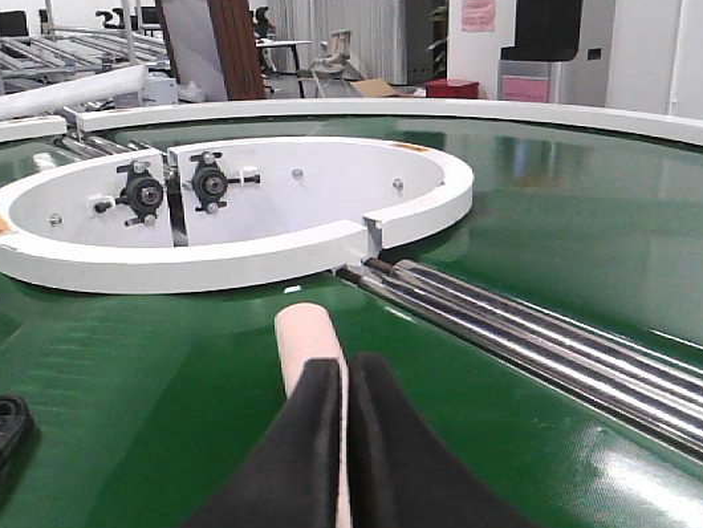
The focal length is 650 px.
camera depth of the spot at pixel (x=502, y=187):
96 cm
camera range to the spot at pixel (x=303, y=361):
39 cm
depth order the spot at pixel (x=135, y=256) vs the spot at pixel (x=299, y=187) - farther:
the spot at pixel (x=299, y=187)
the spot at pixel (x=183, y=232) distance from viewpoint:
111 cm
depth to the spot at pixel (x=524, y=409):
44 cm
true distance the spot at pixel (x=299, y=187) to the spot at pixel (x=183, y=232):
21 cm
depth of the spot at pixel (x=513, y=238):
75 cm
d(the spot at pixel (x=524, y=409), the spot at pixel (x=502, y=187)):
57 cm
